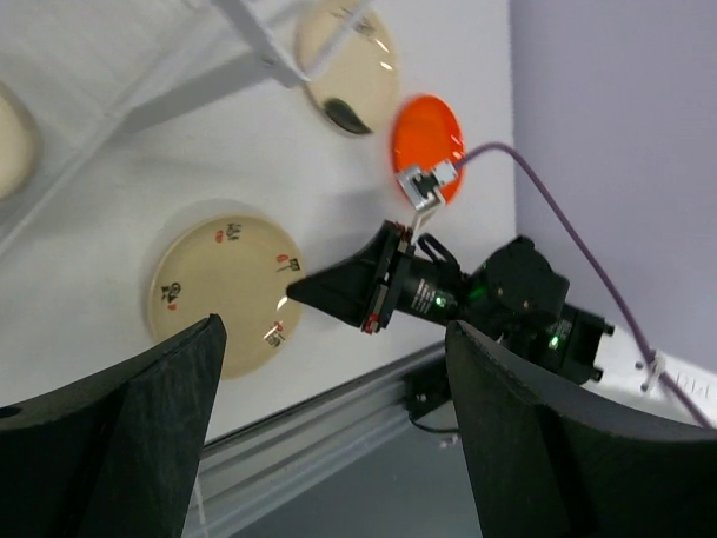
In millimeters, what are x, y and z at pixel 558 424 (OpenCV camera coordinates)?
(31, 24, 70)

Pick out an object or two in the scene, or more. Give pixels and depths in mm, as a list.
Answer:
- orange plate (430, 134): 639 mm

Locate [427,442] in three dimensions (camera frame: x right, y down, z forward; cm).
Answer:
(10.2, 25.6, 67.8)

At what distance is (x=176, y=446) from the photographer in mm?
110

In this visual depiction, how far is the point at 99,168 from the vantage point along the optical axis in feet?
1.171

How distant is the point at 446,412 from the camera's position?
2.268ft

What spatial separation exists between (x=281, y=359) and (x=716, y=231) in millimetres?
654

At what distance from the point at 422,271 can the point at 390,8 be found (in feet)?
1.206

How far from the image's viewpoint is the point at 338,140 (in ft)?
1.741

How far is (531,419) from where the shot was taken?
0.080 meters

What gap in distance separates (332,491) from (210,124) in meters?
0.432

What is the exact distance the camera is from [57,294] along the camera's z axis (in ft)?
1.117

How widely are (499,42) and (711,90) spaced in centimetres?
31.5

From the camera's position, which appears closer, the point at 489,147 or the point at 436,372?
the point at 436,372

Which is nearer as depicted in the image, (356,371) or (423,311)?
(423,311)

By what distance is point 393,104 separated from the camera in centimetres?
59.3

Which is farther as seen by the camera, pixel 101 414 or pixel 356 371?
pixel 356 371

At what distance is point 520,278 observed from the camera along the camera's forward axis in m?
0.365
